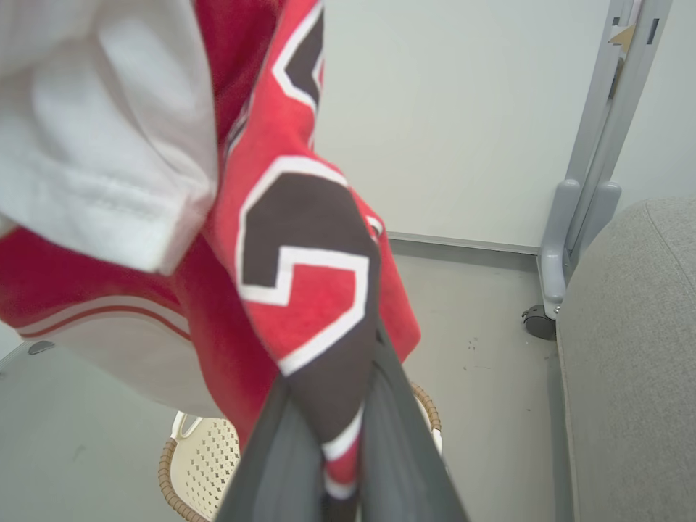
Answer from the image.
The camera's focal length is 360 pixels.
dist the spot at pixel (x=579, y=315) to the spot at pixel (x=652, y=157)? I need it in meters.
Roughly 0.378 meters.
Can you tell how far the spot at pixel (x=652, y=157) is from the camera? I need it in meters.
Roughly 0.625 meters.
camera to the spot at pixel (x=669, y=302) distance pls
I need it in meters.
Roughly 0.315 meters.
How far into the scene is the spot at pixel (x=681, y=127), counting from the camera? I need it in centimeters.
Roughly 58.7 centimeters.
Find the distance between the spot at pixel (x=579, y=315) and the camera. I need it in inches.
Roughly 18.1 inches.
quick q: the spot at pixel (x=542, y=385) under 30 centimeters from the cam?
No.
